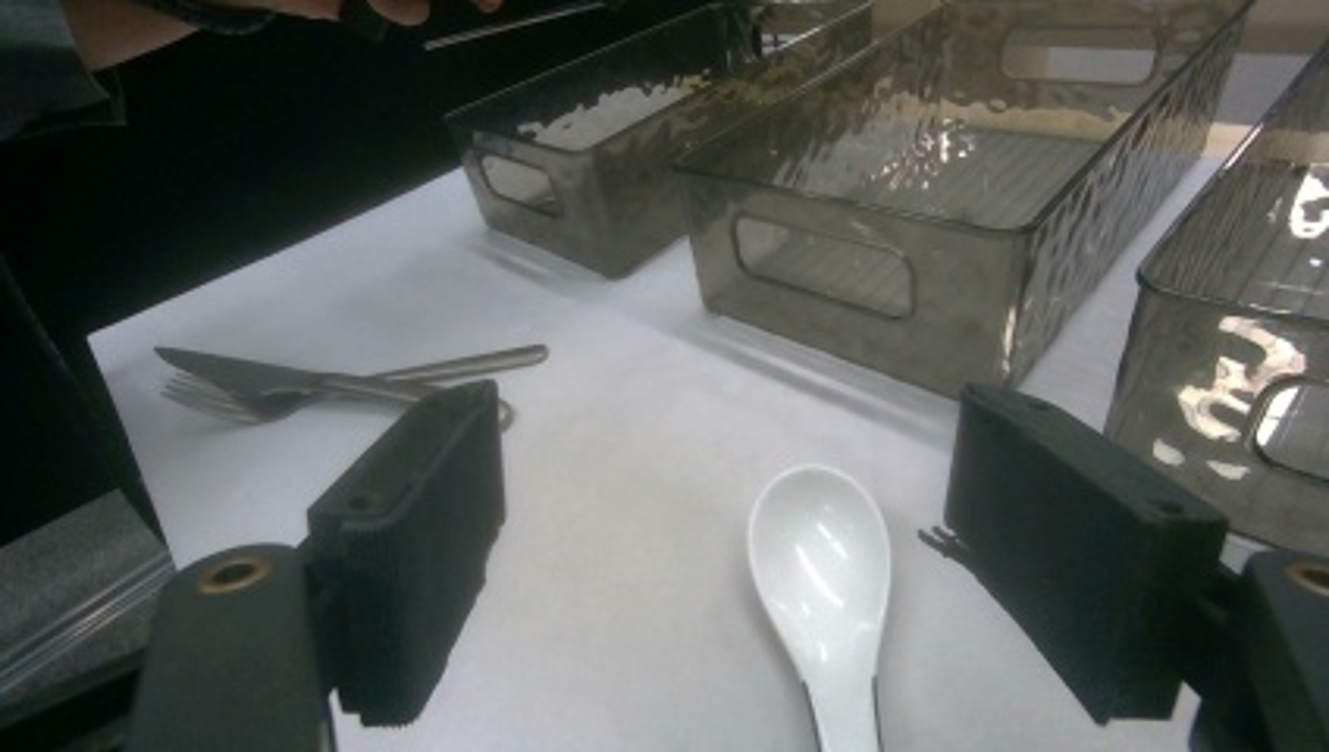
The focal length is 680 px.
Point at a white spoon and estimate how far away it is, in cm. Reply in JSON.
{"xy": [819, 540], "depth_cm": 21.7}
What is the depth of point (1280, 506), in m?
0.182
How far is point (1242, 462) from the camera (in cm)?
18.3
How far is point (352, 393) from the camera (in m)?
0.339
